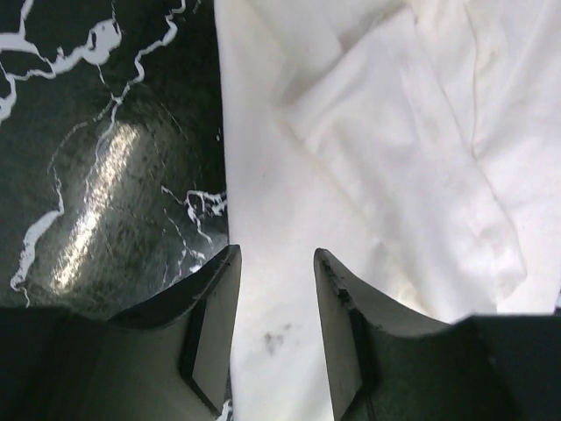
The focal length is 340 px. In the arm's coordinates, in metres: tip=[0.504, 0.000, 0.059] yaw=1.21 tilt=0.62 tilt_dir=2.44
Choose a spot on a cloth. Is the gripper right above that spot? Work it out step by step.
Cloth: at (392, 126)
Where the gripper would land: (260, 226)
Gap right in the image ≈ 0.075 m
Gap up in the image ≈ 0.054 m
Image right, in the arm's axes = (cos(yaw), sin(yaw)) = (cos(1.21), sin(1.21)) = (0.353, 0.936)
Image up, in the arm's axes = (-sin(yaw), cos(yaw)) = (-0.936, 0.353)
Move = gap right * image right + gap up * image up = 0.075 * (0.353, 0.936) + 0.054 * (-0.936, 0.353) = (-0.024, 0.089) m
New position = tip + move = (0.504, 0.000) + (-0.024, 0.089) = (0.480, 0.089) m
Distance to move = sqrt((-0.024)^2 + 0.089^2) = 0.092 m
Lined up (within 0.02 m)? 0.092 >= 0.02, so no
